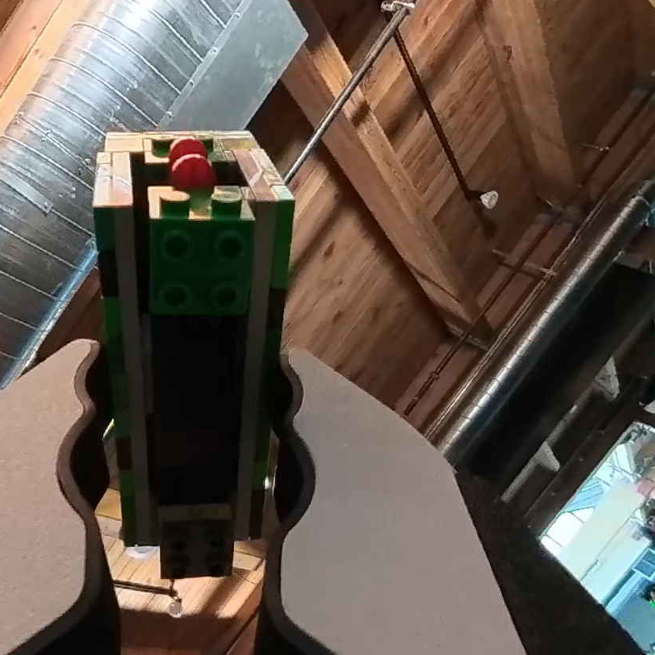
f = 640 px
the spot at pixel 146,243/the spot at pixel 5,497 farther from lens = The spot at pixel 146,243.
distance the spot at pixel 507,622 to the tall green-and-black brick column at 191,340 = 6.7 centimeters.
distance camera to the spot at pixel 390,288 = 499.0 centimeters.
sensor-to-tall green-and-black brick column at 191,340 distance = 11.3 centimeters.
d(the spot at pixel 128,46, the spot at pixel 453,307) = 372.3 centimeters.
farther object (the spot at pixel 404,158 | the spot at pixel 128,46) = The spot at pixel 404,158.
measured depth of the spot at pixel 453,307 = 520.1 centimeters.
